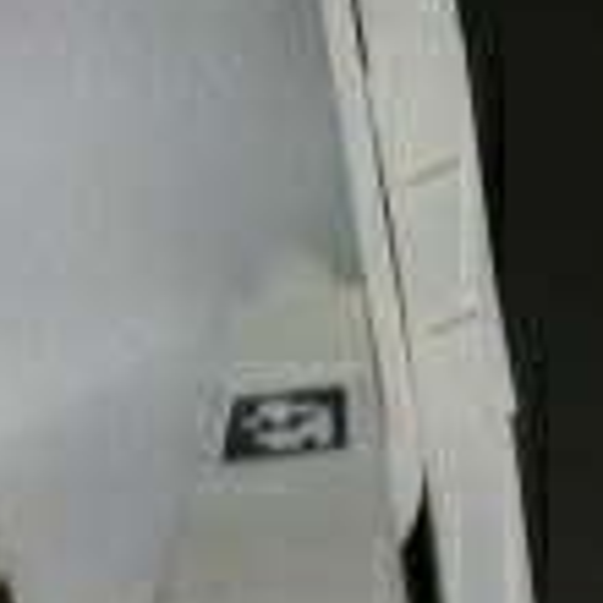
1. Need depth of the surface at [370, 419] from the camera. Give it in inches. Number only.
5.5
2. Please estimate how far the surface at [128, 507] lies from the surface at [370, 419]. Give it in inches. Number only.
4.1
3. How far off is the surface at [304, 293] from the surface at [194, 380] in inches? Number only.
1.5
